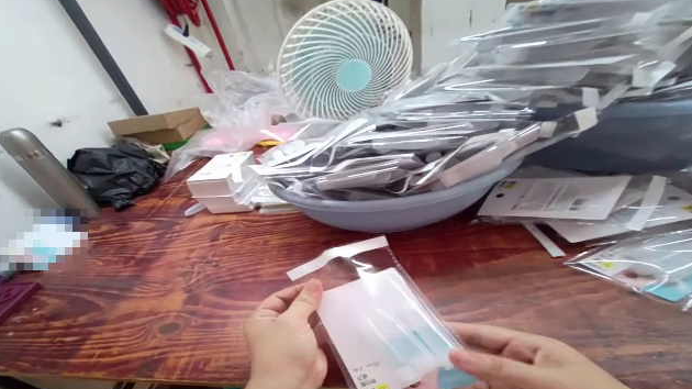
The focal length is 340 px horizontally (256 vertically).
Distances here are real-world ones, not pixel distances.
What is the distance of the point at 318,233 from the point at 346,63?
0.339m

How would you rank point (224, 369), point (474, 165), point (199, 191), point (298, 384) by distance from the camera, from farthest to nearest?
point (199, 191)
point (474, 165)
point (224, 369)
point (298, 384)

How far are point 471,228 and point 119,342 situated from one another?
491mm

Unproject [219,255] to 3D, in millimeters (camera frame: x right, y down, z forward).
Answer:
(-197, 122, 504)

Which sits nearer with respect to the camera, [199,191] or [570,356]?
[570,356]

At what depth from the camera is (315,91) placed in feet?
2.060

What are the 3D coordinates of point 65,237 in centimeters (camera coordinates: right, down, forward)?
(-58.8, 11.0, 64.4)

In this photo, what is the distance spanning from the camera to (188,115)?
96.7 cm

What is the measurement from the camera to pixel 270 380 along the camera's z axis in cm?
21.1

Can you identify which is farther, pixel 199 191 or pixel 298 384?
pixel 199 191

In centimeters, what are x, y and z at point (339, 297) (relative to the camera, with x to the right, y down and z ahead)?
(-0.5, 11.8, 28.6)

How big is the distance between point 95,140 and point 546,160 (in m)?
1.033

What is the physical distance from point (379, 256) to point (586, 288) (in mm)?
223

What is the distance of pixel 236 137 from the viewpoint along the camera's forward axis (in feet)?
3.128

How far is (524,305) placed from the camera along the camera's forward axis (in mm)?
344

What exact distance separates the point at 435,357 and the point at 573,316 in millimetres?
175

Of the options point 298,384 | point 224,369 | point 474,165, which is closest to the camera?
point 298,384

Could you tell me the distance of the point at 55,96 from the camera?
85.1 cm

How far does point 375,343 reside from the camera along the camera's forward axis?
253 millimetres

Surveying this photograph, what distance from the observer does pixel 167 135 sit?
94.9 cm

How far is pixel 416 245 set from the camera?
0.466 meters

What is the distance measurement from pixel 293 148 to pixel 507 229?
0.328m
